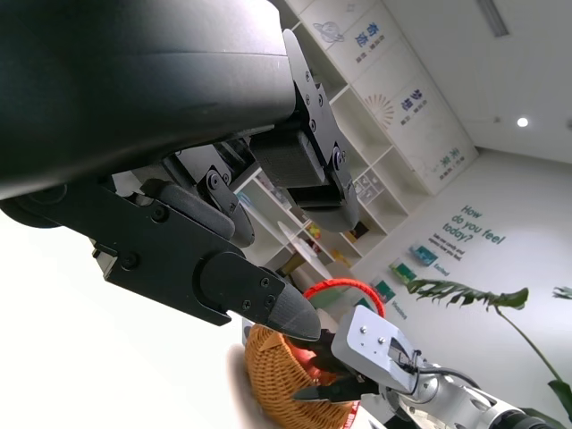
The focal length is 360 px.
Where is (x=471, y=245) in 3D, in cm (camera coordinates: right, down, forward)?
(163.0, 27.8, 318.2)

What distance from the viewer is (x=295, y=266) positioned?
131.37 inches

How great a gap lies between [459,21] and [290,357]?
3080 mm

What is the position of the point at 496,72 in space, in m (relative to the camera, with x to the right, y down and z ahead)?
(1.640, -1.133, 2.799)

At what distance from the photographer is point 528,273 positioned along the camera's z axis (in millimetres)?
2654

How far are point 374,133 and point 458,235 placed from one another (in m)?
1.35

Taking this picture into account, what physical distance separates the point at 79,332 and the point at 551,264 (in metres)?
3.10

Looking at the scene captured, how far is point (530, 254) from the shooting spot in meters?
2.75

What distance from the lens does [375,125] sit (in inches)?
143.41

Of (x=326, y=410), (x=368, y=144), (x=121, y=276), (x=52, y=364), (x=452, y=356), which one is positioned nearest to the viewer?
(x=121, y=276)

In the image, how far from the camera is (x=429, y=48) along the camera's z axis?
3.22 metres

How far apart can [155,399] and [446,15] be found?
3.27 metres

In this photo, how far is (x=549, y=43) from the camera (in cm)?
225.6

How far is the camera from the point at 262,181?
3675 millimetres

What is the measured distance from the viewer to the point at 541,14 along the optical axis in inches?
84.76

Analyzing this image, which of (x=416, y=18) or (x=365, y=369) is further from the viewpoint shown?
(x=416, y=18)

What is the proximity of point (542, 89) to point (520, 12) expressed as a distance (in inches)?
24.55

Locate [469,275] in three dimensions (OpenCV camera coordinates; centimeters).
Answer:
(151.6, 51.9, 298.8)

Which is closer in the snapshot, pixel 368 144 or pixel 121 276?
pixel 121 276

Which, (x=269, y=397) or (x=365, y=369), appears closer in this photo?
(x=365, y=369)

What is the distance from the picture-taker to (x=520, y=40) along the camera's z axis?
2.40 m

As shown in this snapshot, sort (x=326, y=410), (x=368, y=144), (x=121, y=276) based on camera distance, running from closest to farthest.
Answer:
(x=121, y=276) < (x=326, y=410) < (x=368, y=144)

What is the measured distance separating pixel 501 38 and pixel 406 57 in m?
1.06
